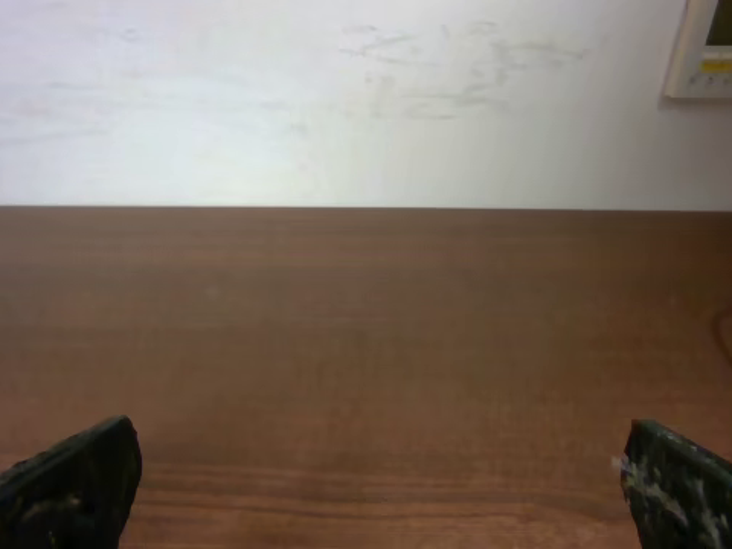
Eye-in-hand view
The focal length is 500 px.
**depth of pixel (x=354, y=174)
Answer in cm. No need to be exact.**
Its depth is about 61 centimetres.

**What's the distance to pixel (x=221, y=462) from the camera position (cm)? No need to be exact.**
Around 30 centimetres.

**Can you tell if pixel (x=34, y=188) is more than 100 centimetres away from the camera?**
no

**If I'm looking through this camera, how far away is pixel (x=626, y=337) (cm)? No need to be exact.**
It's about 39 centimetres away.

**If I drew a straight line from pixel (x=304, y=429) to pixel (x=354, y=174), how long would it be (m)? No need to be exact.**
I'd say 0.36 metres.

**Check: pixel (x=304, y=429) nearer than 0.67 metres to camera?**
yes

